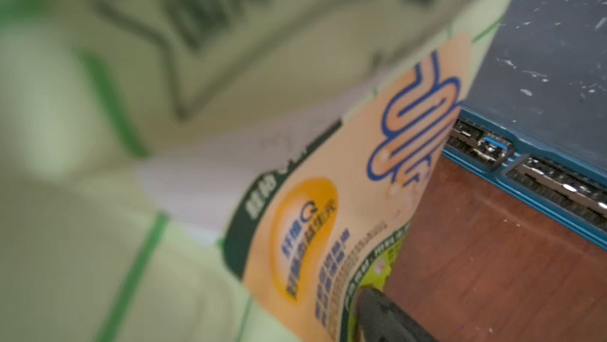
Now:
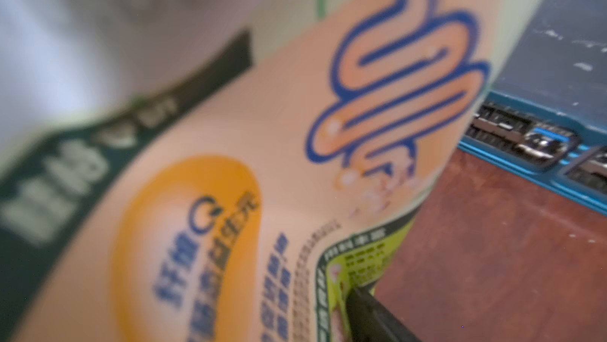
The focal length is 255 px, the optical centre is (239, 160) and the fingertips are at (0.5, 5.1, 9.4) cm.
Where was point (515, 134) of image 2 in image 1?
[473, 140]
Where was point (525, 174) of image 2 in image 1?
[478, 172]
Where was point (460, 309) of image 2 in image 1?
[416, 270]
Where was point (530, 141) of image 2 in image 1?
[482, 146]
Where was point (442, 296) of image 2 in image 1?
[405, 260]
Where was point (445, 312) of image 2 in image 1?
[405, 271]
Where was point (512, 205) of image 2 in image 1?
[466, 196]
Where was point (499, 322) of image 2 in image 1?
[443, 279]
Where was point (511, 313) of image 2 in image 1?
[452, 273]
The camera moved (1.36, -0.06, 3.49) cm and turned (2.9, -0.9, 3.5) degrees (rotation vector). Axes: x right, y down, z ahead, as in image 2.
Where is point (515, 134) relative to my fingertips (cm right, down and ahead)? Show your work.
Same point in image 1: (473, 140)
Lens distortion: small
Without the rotation = (473, 140) rotated by (-2.9, 0.9, -3.5) degrees = (478, 138)
Disparity in x = 478 − 515 = -37 px
Pixels from centre = 478 − 239 = 239 px
Depth = (focal length × move right − pixels from centre × move ahead) / disparity = (255 × 1.36 − 239 × 3.49) / (-37) = (346.8 − 834.11) / (-37) = -487.31 / (-37) = 13.2 cm
Right of the camera ≈ 14.4 cm
Down from the camera ≈ -1.2 cm
From the fingertips = (right, down, depth) − fingertips = (14.4, -1.2, 13.2) − (0.5, 5.1, 9.4) = (13.9, -6.3, 3.8) cm
Would closing now pinch that exact spot? no
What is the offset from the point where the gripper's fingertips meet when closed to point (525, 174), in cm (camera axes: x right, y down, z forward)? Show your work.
Same point in image 1: (478, 172)
Lens distortion: small
Without the rotation = (478, 172) rotated by (-2.9, 0.9, -3.5) degrees = (487, 170)
Disparity in x = 487 − 525 = -38 px
Pixels from centre = 487 − 239 = 248 px
Depth = (focal length × move right − pixels from centre × move ahead) / disparity = (255 × 1.36 − 248 × 3.49) / (-38) = (346.8 − 865.52) / (-38) = -518.72 / (-38) = 13.7 cm
Right of the camera = (x − centre x) × depth / focal length = (525 − 239) × 13.7 / 255 = 15.4 cm
Down from the camera = (y − centre y) × depth / focal length = (174 − 160) × 13.7 / 255 = 0.8 cm
From the fingertips = (right, down, depth) − fingertips = (15.4, 0.8, 13.7) − (0.5, 5.1, 9.4) = (14.9, -4.3, 4.3) cm
Would closing now pinch that exact spot? no
